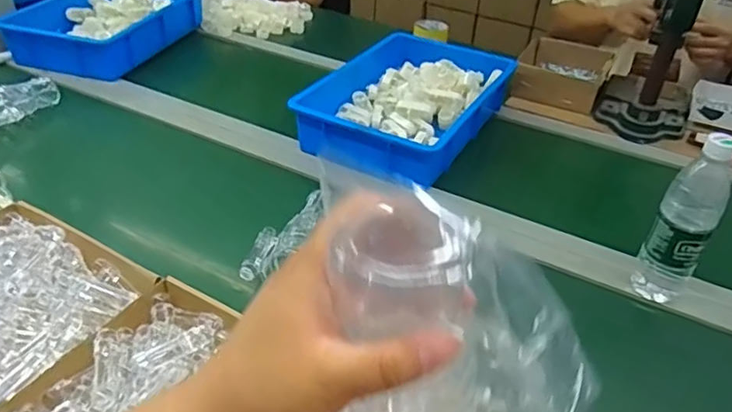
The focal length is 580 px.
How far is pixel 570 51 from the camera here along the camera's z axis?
52.22 inches

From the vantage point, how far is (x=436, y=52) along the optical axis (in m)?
1.216

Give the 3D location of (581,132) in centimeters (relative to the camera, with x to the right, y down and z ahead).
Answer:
(42.6, -14.6, 115.7)

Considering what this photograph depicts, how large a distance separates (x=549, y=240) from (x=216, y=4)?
3.628 feet

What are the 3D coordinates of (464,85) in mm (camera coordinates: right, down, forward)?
(187, -228, 1112)

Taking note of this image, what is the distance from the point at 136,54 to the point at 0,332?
803 millimetres

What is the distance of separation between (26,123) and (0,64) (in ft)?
0.931

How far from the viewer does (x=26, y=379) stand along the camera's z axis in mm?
554

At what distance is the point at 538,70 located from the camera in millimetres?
1260

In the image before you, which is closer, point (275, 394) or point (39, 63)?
point (275, 394)

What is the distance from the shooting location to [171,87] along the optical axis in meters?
1.481

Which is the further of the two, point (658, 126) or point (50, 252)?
point (658, 126)

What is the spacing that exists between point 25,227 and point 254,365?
634 mm

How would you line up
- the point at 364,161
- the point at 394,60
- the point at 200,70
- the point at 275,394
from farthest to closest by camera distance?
the point at 200,70
the point at 394,60
the point at 364,161
the point at 275,394

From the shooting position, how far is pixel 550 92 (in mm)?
1224

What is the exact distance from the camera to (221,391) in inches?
9.25

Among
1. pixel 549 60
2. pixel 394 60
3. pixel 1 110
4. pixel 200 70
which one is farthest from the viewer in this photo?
pixel 200 70

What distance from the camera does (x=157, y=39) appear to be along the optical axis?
1.259 meters

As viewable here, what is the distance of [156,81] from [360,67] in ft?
2.009

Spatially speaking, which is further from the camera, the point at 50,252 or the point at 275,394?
the point at 50,252

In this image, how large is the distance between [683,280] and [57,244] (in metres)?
0.788

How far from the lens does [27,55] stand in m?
1.208

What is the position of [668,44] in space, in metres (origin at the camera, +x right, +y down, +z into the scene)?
(0.525, -0.280, 1.017)
